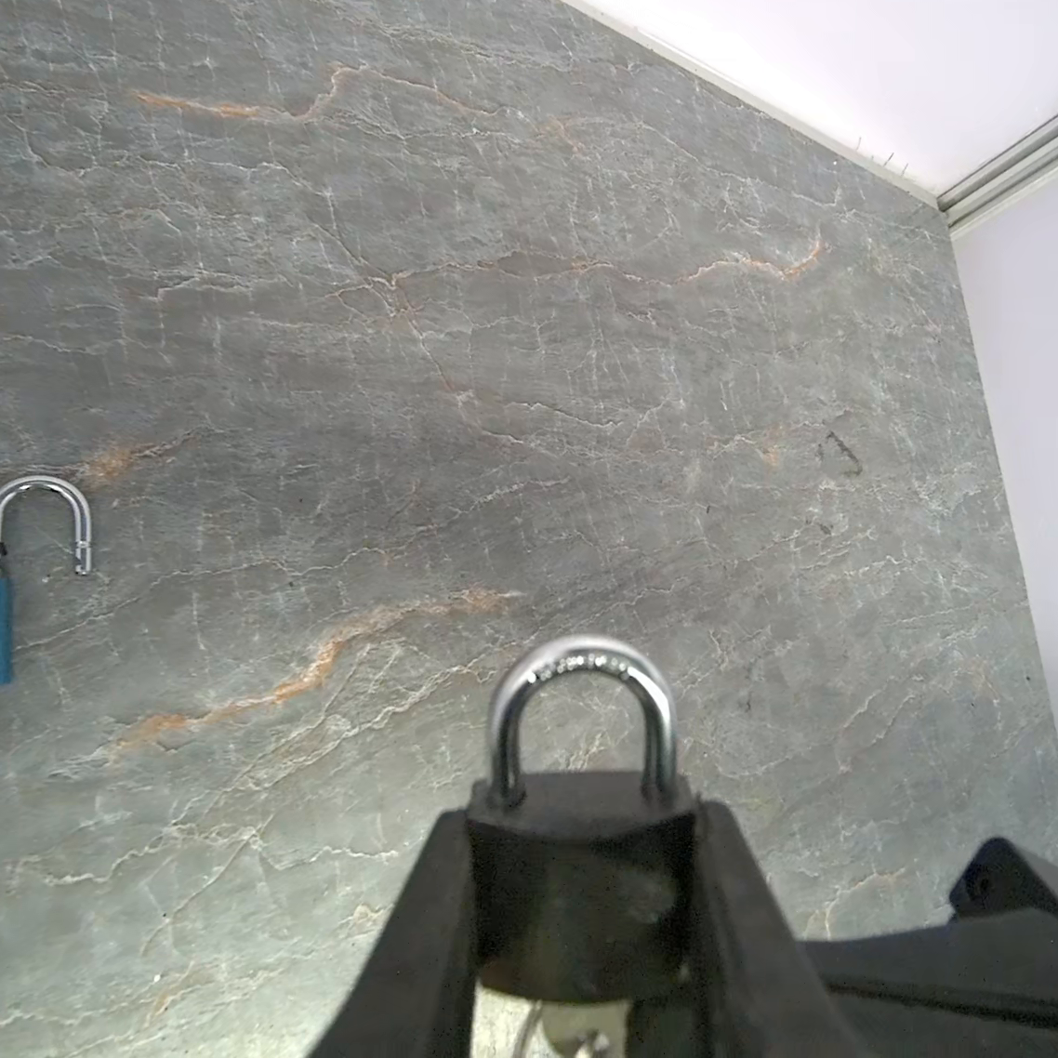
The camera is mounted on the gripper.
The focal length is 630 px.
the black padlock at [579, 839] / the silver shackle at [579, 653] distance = 0.022 meters
